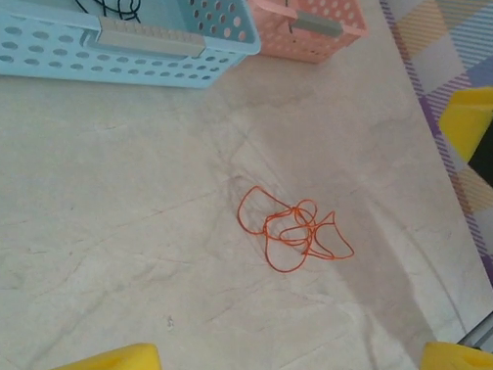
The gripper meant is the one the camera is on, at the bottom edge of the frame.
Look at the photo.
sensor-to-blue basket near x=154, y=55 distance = 29.7 centimetres
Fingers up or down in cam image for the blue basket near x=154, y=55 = Up
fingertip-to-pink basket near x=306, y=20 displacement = 2.1 centimetres to the right, 8.3 centimetres up, 38.9 centimetres forward
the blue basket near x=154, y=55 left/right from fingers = 10.4 centimetres to the left
